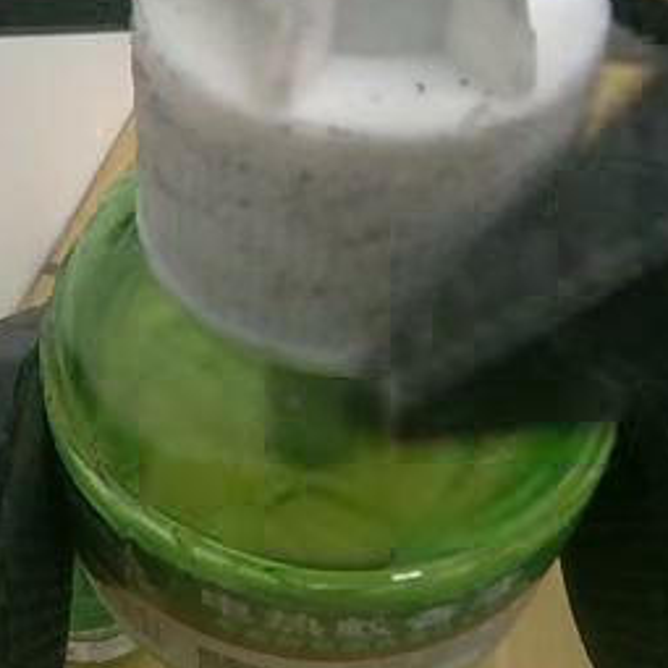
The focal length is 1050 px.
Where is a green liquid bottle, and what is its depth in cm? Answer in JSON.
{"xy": [307, 561], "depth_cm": 6.3}
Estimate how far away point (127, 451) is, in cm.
6.7
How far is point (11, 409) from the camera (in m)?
0.071
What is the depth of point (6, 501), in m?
0.065
